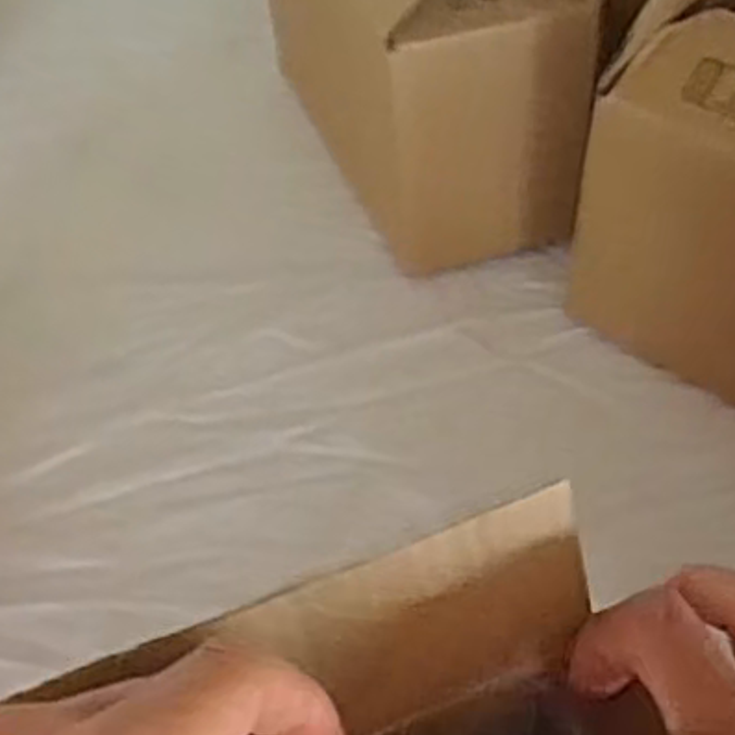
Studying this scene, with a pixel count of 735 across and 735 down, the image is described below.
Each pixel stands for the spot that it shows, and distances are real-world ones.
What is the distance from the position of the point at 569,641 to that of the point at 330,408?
0.219 meters

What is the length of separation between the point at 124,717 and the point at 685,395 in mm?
335

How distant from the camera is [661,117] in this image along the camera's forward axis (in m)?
0.416

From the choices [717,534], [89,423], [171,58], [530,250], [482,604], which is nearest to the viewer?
[482,604]

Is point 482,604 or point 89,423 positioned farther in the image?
point 89,423

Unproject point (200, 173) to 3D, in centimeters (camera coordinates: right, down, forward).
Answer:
(-7.8, -9.1, 59.4)

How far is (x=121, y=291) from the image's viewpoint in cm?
53.9

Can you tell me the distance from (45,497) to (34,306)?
0.107m

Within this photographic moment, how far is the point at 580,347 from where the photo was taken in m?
0.504

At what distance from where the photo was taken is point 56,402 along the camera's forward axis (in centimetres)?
49.2

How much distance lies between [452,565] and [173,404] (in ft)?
0.803

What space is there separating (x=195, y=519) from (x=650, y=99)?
226 millimetres

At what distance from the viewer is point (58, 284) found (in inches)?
21.38

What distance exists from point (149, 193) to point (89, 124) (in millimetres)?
63

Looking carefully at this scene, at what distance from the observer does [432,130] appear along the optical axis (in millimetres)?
476

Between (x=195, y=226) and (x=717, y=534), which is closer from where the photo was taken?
(x=717, y=534)

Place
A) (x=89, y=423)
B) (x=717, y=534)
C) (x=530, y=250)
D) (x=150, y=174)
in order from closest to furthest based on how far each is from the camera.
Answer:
(x=717, y=534)
(x=89, y=423)
(x=530, y=250)
(x=150, y=174)

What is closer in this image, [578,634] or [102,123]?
[578,634]

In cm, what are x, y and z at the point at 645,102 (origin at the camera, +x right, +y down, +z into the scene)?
(9.7, -9.2, 41.6)

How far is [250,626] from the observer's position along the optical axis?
0.254m

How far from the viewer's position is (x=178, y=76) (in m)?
0.644

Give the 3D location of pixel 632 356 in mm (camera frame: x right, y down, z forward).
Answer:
(112, -5, 494)

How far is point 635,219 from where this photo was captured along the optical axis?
448 millimetres
